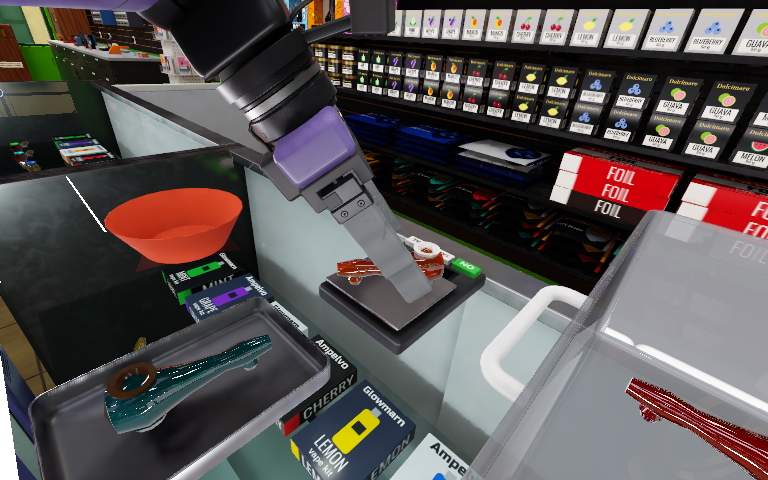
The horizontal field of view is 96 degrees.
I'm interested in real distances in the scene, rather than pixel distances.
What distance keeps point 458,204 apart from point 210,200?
1192 millimetres

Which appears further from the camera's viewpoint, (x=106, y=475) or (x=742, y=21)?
(x=742, y=21)

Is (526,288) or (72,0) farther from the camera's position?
(526,288)

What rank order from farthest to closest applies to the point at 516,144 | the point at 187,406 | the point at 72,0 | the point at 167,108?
the point at 167,108 > the point at 516,144 > the point at 187,406 > the point at 72,0

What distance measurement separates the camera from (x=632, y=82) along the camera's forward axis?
957 mm

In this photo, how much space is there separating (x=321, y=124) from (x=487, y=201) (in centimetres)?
133.8

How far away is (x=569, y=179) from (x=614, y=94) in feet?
1.292

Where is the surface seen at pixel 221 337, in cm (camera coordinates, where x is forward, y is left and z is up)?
(29.5, 13.9, -8.4)

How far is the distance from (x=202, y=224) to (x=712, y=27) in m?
1.200

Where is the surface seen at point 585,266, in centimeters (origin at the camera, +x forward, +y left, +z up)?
(121.5, -71.1, -9.4)

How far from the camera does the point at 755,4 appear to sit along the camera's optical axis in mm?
959

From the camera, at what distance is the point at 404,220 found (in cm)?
51.6

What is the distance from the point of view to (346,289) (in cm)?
32.4

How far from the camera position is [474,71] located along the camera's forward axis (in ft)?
4.107

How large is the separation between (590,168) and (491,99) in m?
0.417

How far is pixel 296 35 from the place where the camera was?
8.21 inches

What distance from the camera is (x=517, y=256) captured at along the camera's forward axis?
1710 mm

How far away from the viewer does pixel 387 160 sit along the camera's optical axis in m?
1.720

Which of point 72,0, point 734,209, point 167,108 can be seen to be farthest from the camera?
point 167,108

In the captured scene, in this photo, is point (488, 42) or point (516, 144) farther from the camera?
point (516, 144)

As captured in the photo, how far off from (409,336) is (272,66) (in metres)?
0.222

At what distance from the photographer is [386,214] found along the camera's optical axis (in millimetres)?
357

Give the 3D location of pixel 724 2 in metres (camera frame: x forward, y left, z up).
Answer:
(0.996, -0.985, 0.687)
